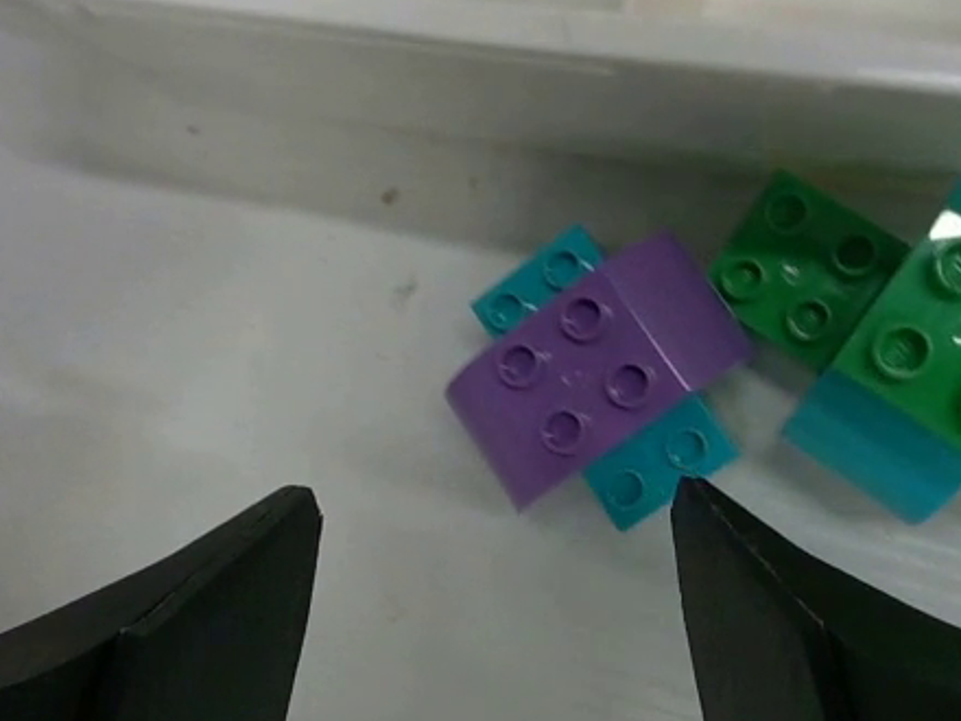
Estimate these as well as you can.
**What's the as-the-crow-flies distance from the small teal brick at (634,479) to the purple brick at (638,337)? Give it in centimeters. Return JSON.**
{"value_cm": 3.4}

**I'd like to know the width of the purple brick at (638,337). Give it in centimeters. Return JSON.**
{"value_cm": 3.1}

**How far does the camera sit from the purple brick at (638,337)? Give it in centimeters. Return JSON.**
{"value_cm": 17.0}

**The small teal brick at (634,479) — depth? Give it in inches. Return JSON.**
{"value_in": 7.3}

